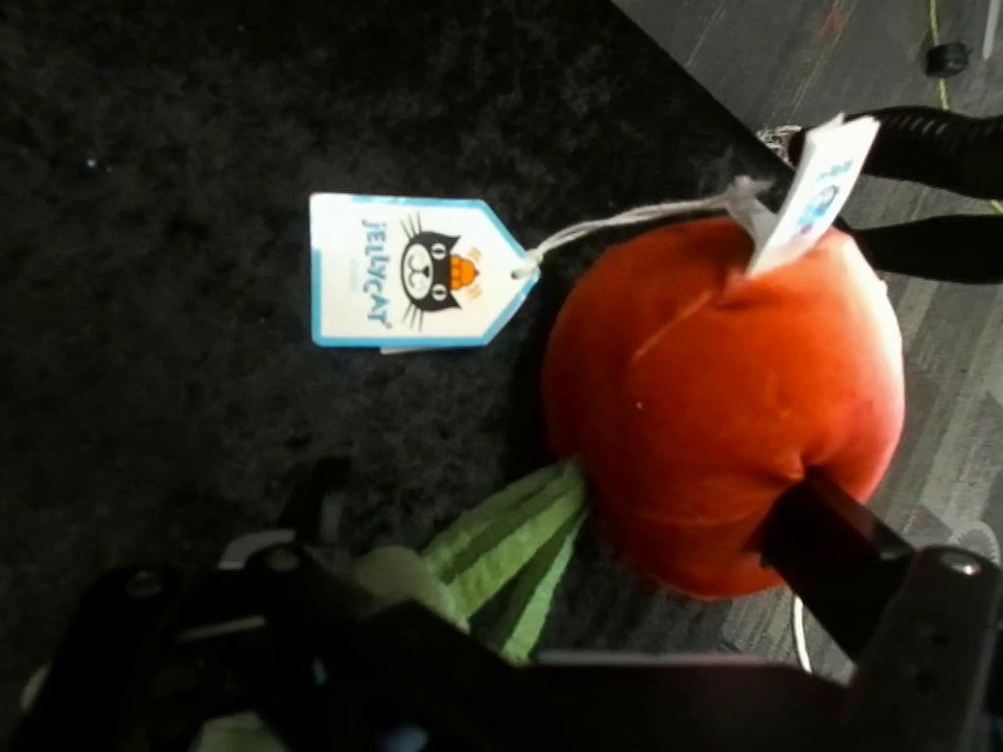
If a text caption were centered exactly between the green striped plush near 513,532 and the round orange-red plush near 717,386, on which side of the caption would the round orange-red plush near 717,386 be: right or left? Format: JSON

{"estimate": "right"}

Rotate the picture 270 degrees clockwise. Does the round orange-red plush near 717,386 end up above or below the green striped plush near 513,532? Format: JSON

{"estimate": "above"}

